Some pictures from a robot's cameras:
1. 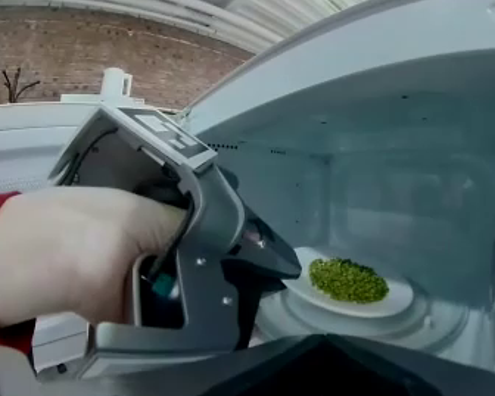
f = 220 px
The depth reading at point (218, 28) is 78.2 inches.
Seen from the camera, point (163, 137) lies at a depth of 5.3 inches.
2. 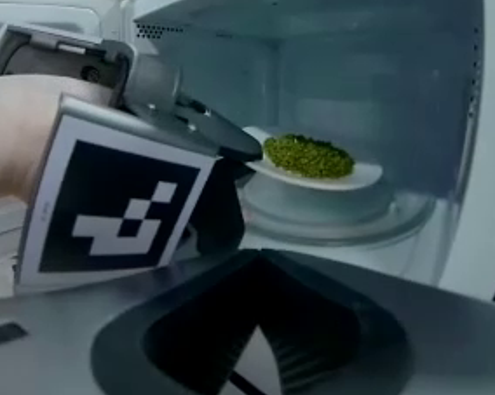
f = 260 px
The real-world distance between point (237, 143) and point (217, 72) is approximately 6.9 inches.
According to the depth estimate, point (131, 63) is 4.3 inches from the camera.
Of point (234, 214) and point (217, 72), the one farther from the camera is point (217, 72).
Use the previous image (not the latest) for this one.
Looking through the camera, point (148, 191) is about 5.6 inches away.
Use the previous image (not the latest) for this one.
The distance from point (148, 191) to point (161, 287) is 2.5 inches.
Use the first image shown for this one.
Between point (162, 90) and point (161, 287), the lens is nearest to point (161, 287).
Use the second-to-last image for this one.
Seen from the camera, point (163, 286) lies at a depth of 4.0 inches.
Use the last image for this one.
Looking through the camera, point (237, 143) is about 7.4 inches away.
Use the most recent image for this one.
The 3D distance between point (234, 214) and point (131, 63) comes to 4.5 inches.
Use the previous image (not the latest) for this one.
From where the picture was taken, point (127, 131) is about 4.8 inches away.
